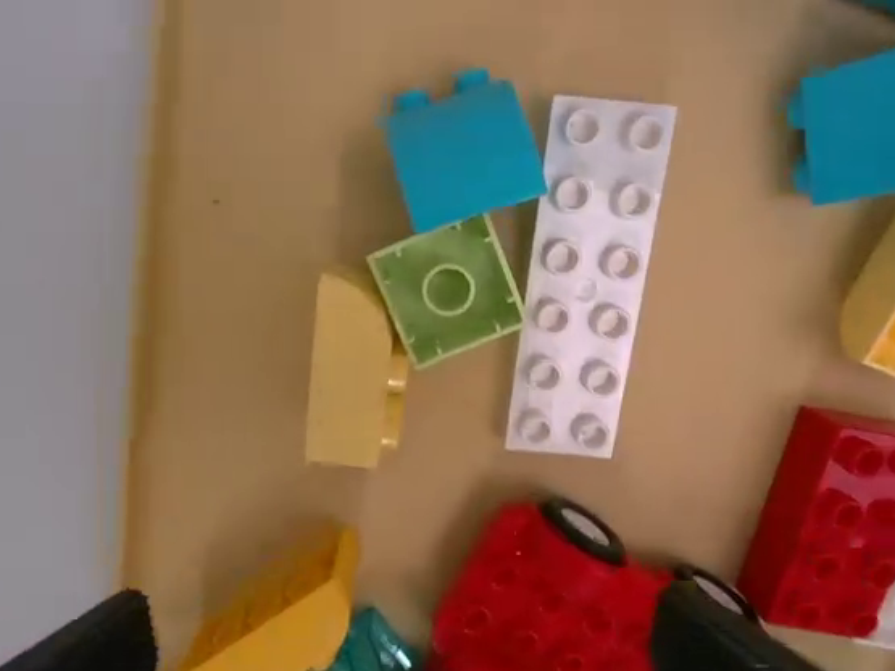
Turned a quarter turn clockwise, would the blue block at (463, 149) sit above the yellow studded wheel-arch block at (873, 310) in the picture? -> Yes.
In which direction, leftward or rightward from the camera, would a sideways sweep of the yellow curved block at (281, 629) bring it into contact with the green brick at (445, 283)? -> Rightward.
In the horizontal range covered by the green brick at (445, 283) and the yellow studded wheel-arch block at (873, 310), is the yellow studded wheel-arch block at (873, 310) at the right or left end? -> Right.
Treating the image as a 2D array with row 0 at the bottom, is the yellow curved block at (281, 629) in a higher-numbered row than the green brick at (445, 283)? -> No.
